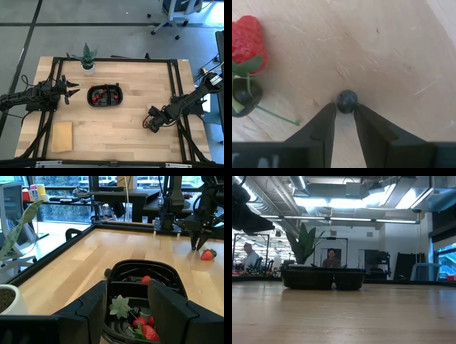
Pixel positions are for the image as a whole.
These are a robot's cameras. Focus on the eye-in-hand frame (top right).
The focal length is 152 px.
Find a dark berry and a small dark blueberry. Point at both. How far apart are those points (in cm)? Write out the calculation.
Dark berry: pixel (238, 96), depth ≈ 8.4 cm
Small dark blueberry: pixel (347, 101), depth ≈ 10.1 cm
Offset across the image ≈ 6.2 cm
Depth offset = 10.1 − 8.4 = 1.7 cm
Distance = √(offset across the image² + depth offset²) = √(6.2² + 1.7²) = 6.4 cm
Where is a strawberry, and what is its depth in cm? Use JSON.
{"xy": [234, 39], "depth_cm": 7.7}
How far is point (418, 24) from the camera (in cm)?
9.3
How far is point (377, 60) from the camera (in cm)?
10.0
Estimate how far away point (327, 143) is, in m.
0.067
